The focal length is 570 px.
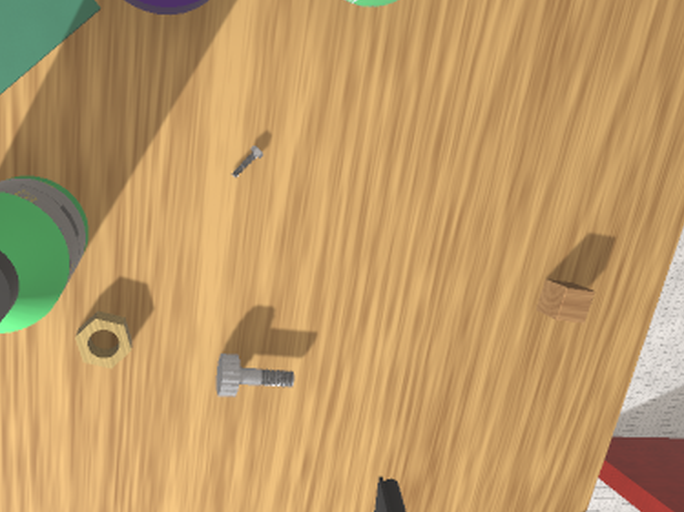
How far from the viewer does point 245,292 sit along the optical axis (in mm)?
318

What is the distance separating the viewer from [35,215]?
201 millimetres

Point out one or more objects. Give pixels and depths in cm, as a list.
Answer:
- nut (104, 354): 29.2 cm
- block (564, 301): 36.0 cm
- bolt (248, 161): 29.9 cm

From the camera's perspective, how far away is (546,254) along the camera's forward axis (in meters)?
0.374

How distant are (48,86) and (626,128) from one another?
0.327 m

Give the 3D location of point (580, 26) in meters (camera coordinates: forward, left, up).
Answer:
(0.346, -0.130, 0.126)

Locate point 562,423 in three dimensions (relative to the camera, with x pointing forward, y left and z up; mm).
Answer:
(411, -154, -120)

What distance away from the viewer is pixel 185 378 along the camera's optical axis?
12.48 inches

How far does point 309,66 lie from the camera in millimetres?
303

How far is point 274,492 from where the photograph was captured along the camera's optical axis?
0.352 m

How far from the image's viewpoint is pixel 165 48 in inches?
10.99

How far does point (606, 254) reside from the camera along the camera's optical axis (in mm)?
388
